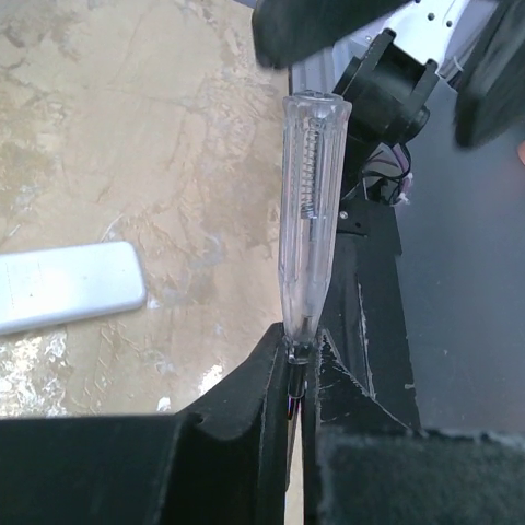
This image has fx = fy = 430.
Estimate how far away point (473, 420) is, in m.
0.416
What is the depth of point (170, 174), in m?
0.395
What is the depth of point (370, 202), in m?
0.483
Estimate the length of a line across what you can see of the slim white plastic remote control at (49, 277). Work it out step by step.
True size: about 5.3 cm
Endpoints: (44, 251), (58, 323)
Apparent size = sqrt((58 - 44)^2 + (323 - 251)^2) = 73 px
